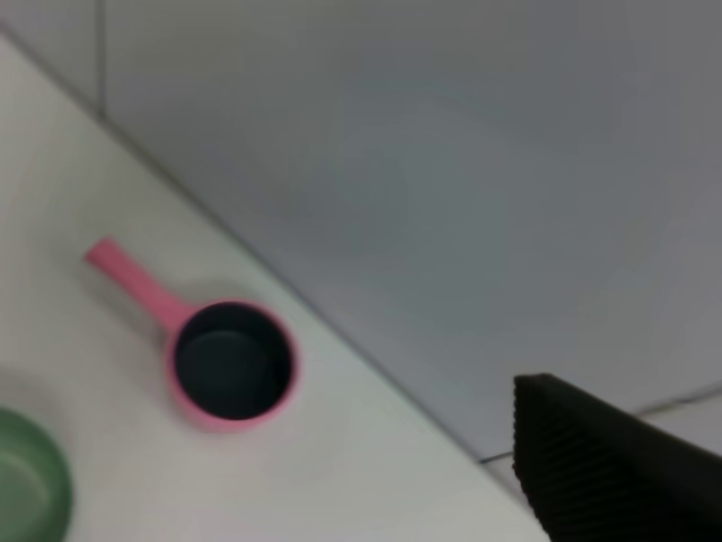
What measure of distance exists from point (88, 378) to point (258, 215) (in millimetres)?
183

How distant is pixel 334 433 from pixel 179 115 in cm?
28.1

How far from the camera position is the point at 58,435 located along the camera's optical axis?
48.0 centimetres

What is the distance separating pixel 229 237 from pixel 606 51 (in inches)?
14.60

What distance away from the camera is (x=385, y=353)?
579mm

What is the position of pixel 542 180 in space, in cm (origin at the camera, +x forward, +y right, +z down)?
(36.7, 9.9, -5.1)

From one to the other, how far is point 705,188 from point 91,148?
480mm

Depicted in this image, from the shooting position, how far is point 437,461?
54.3 centimetres

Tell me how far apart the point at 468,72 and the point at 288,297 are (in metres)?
0.282

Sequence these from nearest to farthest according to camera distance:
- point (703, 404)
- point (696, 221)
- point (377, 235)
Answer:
point (696, 221), point (703, 404), point (377, 235)

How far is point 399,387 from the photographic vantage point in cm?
59.2

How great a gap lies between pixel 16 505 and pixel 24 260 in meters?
0.182

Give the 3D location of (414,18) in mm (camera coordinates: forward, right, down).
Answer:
(358, 29, -134)

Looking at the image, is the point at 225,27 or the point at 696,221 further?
the point at 225,27

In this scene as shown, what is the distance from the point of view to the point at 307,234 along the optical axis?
0.541 meters

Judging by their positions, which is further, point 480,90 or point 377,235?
point 377,235

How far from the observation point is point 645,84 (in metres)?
0.302

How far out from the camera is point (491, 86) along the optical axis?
35.2cm

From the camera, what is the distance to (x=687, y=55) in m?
0.284

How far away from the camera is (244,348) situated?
549 millimetres

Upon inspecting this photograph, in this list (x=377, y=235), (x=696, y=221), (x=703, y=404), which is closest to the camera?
(x=696, y=221)

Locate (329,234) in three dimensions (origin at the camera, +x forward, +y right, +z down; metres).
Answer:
(0.523, -0.022, -0.032)

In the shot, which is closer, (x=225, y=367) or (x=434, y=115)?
(x=434, y=115)
